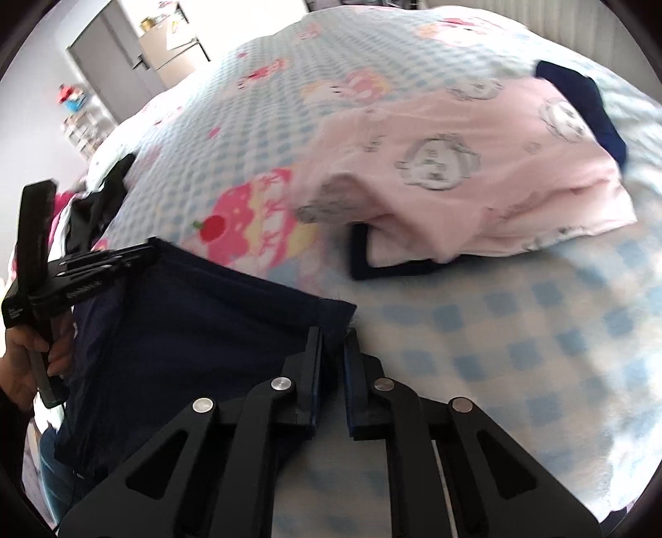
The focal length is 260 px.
- lens-to-navy garment at (199, 331) distance: 5.8 inches.
- est. distance the folded pink printed garment at (476, 166) to the navy garment at (199, 331): 7.2 inches.
- range to the point at (346, 459): 3.5 inches.
- farther one between the point at (240, 301) and the folded pink printed garment at (476, 166): The point at (240, 301).
- the point at (521, 236) z-depth: 3.5 inches.
